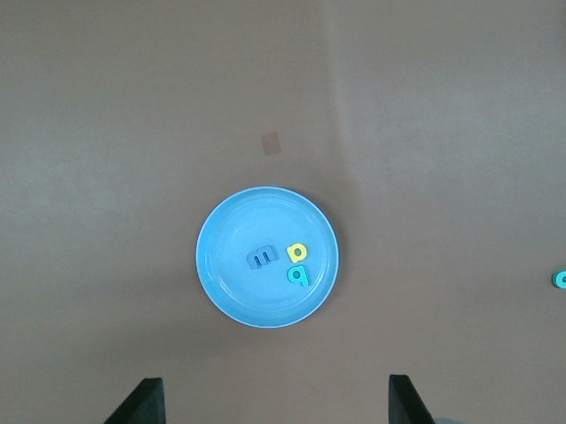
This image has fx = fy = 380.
depth reading for the blue plate at pixel 267,247: 0.540 meters
the blue plate at pixel 267,247 L-R distance from jaws: left 0.040 meters
Gripper-view vertical move to the blue plate at pixel 267,247: up
